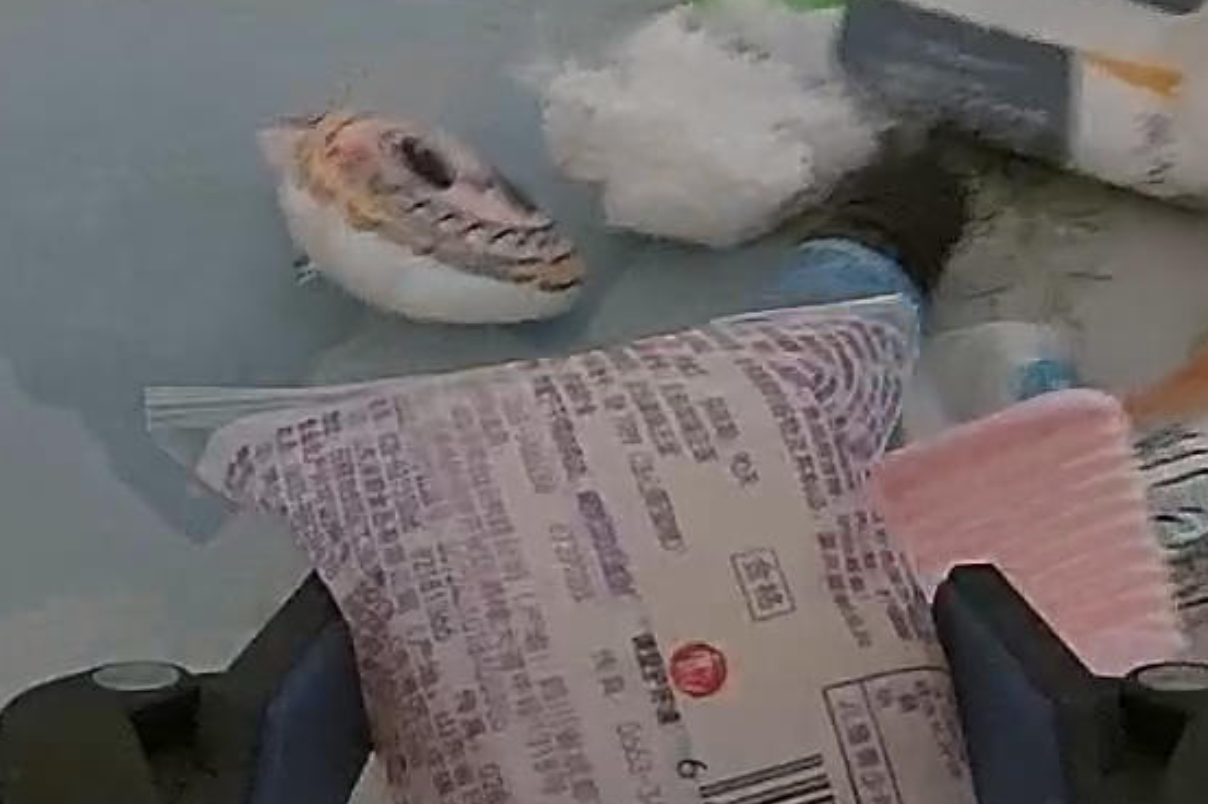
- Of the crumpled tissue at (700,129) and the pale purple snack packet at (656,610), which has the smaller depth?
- When the crumpled tissue at (700,129) and the pale purple snack packet at (656,610) are compared by distance to the camera, the closer is the pale purple snack packet.
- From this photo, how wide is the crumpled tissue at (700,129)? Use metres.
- A grasp on the crumpled tissue at (700,129) requires a jaw opening of about 0.046 m.
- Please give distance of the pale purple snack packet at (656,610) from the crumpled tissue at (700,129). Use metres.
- The distance of the pale purple snack packet at (656,610) from the crumpled tissue at (700,129) is about 0.153 m.
